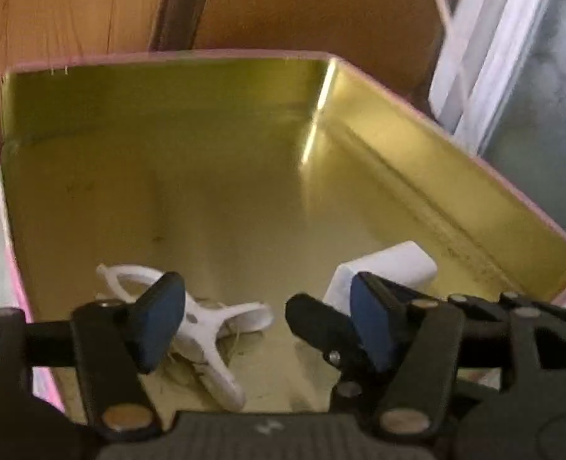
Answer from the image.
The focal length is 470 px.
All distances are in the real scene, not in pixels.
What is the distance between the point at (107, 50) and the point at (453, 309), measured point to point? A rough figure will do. About 36 cm
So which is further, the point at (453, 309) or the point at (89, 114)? The point at (89, 114)
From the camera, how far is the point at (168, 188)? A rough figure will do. About 32 cm
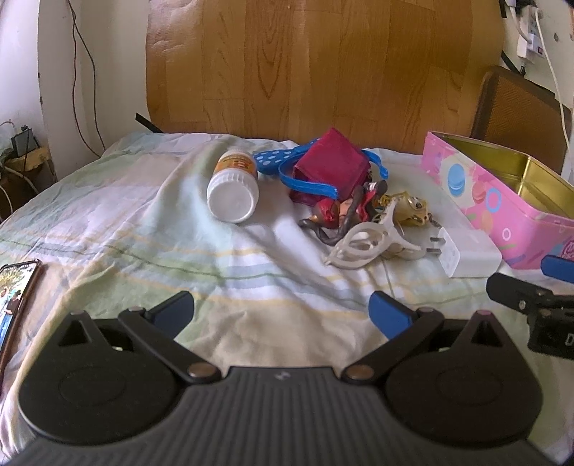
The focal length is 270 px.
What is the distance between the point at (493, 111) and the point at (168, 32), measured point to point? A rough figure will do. About 70 cm
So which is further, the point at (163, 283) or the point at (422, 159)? The point at (422, 159)
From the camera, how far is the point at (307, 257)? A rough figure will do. About 22 cm
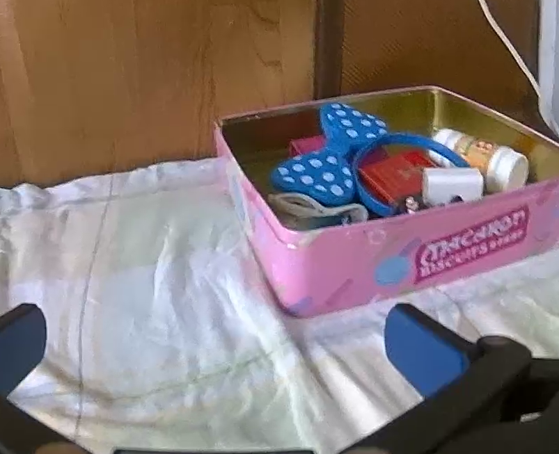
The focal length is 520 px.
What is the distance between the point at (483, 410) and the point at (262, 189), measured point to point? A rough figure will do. About 49 cm
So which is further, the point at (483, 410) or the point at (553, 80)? The point at (553, 80)
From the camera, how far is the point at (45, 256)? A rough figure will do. About 46 cm
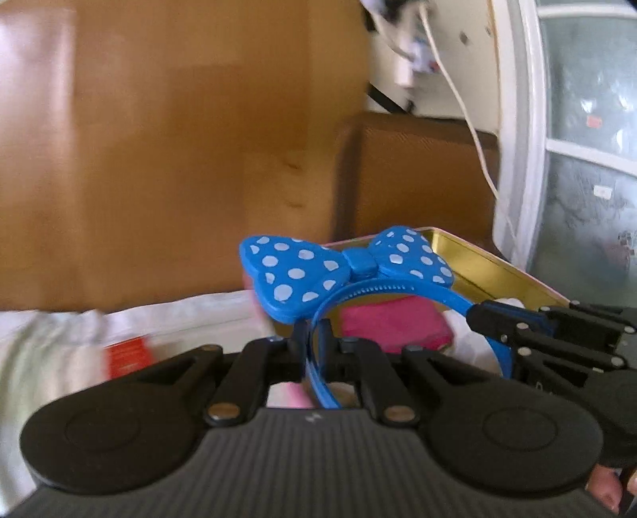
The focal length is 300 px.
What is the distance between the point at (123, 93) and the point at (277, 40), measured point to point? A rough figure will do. About 21 cm
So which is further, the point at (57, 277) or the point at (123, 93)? The point at (57, 277)
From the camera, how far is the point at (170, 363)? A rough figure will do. About 8 cm
